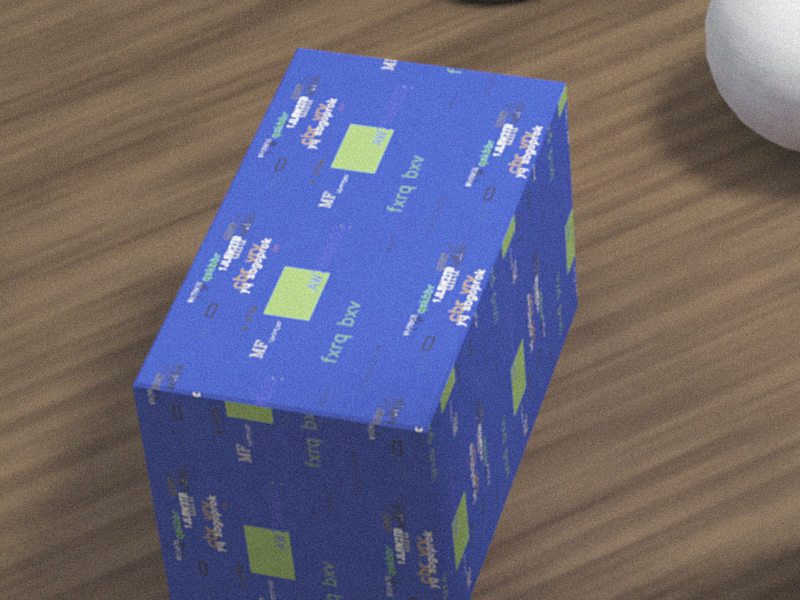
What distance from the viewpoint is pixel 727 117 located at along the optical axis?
38.02 inches

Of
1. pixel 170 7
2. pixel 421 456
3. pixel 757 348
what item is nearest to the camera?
pixel 421 456

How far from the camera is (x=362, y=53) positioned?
99.8 cm

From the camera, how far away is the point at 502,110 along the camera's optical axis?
85.4cm

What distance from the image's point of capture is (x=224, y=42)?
3.303 ft

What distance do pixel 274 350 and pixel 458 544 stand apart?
6.7 centimetres

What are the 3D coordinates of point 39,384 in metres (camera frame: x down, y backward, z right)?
(0.022, -0.908, -0.095)

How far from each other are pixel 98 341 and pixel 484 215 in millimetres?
140

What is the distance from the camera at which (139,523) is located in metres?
0.87

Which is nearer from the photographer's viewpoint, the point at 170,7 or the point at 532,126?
the point at 532,126

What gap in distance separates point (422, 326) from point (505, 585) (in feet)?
0.26

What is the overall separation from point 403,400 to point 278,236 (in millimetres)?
65

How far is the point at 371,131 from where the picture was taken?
85.2cm

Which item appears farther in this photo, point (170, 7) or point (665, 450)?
point (170, 7)

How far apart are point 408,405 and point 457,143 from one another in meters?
0.09

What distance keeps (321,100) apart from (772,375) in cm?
13.8

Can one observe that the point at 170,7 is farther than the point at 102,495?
Yes

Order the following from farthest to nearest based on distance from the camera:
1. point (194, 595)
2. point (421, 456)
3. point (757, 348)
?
point (757, 348) > point (194, 595) > point (421, 456)

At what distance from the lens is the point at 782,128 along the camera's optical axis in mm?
924

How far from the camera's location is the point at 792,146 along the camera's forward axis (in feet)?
3.06

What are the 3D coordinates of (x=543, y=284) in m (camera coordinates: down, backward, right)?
(-0.004, -0.869, 0.036)

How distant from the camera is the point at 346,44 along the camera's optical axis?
39.45 inches

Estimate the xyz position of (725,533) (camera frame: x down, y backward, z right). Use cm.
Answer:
(5.8, -85.1, 8.0)
